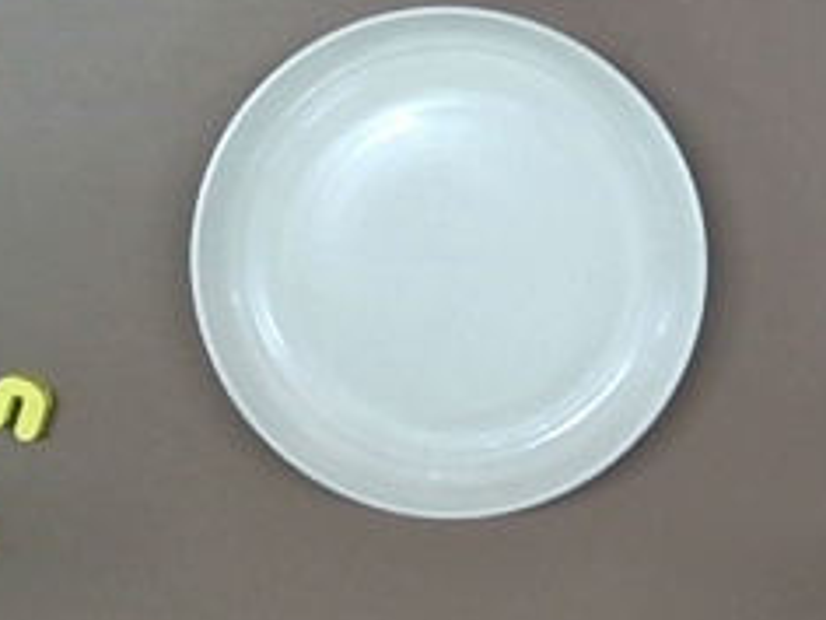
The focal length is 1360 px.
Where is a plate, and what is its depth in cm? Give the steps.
Location: (449, 218)
Opposite edges: (190, 262), (705, 262)
Apparent size = 705 - 190 = 515 px
Actual size: about 19.8 cm
Depth = focal length * actual size / apparent size = 1360 * 19.8 / 515 = 52.3 cm
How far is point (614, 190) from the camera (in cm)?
53.2
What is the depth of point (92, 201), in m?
0.548
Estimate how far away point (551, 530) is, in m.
0.557
